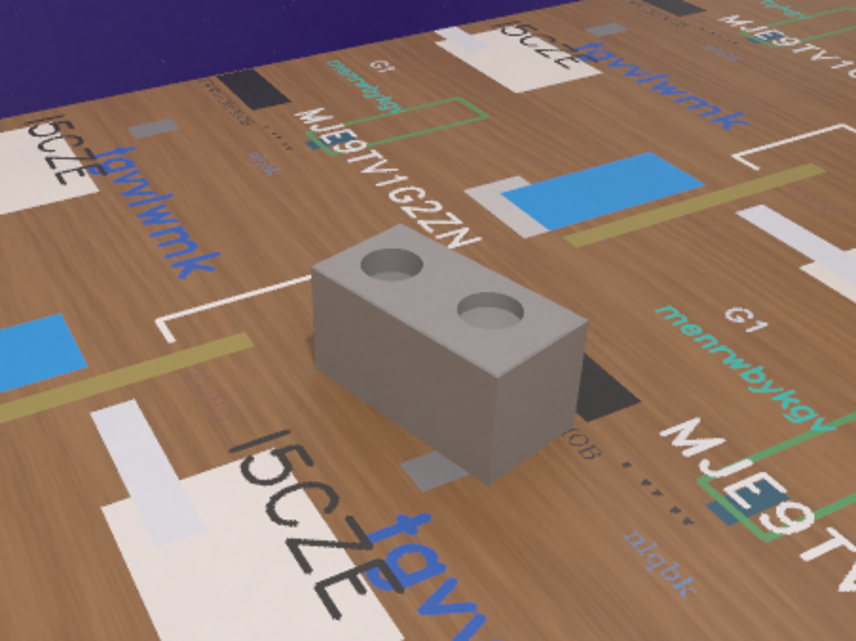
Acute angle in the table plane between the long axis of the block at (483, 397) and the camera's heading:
46 deg
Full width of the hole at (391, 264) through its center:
1.6cm
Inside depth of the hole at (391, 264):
0.7cm
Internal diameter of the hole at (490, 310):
1.6cm
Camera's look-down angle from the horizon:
35 deg
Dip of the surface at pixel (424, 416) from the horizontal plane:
90 deg
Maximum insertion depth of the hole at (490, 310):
0.4cm
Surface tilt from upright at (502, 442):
0 deg
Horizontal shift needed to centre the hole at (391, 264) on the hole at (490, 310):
3.1cm
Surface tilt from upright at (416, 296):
90 deg
